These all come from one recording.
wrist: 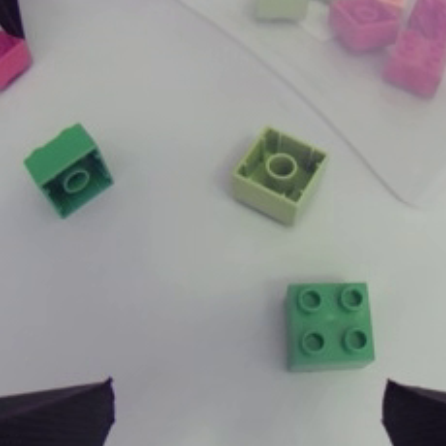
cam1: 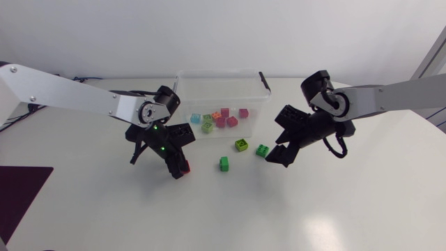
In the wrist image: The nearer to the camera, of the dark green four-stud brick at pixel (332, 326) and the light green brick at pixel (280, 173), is the dark green four-stud brick.
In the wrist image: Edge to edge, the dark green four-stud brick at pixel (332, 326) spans 33 millimeters.
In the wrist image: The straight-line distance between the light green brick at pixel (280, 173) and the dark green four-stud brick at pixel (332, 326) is 74 millimeters.
